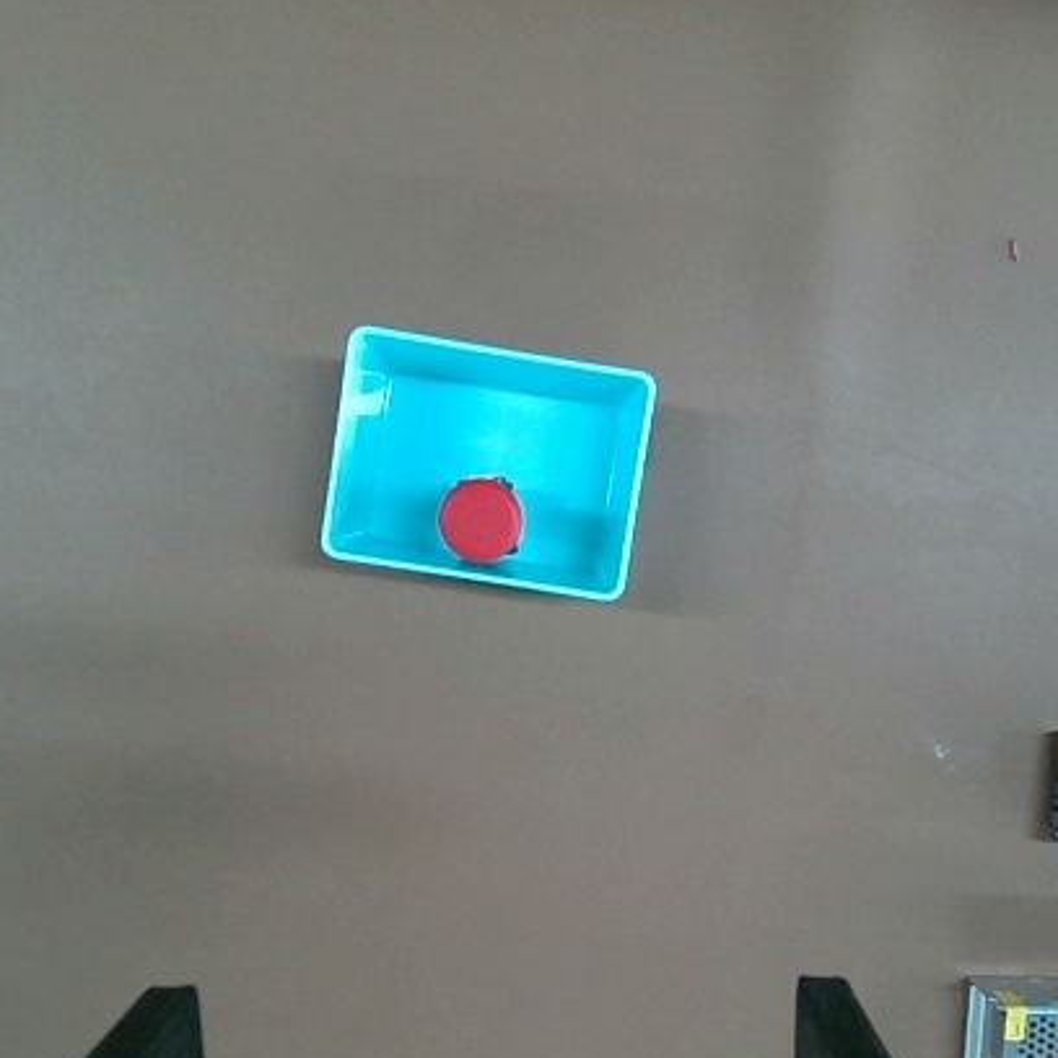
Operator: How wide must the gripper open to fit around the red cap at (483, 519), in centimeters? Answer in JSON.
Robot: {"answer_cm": 3.8}
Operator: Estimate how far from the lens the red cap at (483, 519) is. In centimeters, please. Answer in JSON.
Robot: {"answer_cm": 45.7}
